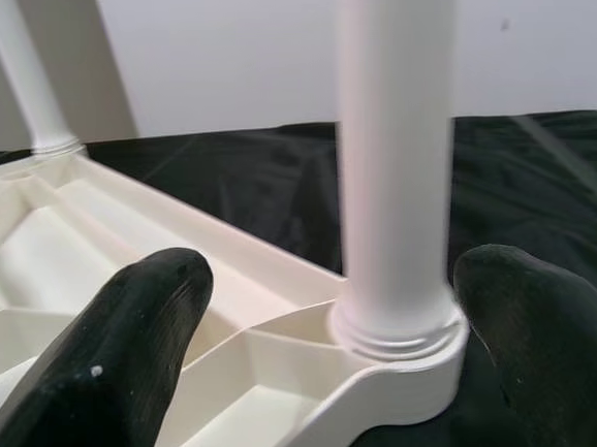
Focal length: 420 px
What distance separates pixel (561, 46) from the camera?
A: 236 mm
B: 477 mm

B

Pixel (388, 242) — depth?
A: 85 mm
B: 139 mm

B

What's the depth to pixel (156, 380)?
A: 72 mm
B: 34 mm

A

What is the distance between the camera and pixel (429, 90)?
A: 56 mm
B: 26 mm
C: 123 mm
D: 268 mm

C

What is the distance between the camera and pixel (148, 349)?
A: 39 mm
B: 68 mm

B

Pixel (564, 422) or pixel (291, 387), which one's closer?
A: pixel (564, 422)
B: pixel (291, 387)

A

Tell me the distance between pixel (561, 46) and pixel (388, 242).
A: 919 mm
B: 483 mm

B

